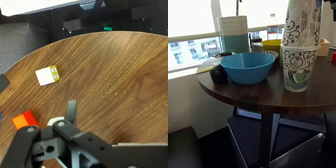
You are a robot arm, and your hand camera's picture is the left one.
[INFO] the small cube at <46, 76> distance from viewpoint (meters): 0.329
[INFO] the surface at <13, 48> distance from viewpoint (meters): 1.094
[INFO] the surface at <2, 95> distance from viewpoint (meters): 0.395
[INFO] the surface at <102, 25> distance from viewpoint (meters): 1.325
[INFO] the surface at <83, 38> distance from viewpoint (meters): 0.328
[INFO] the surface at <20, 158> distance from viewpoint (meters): 0.085
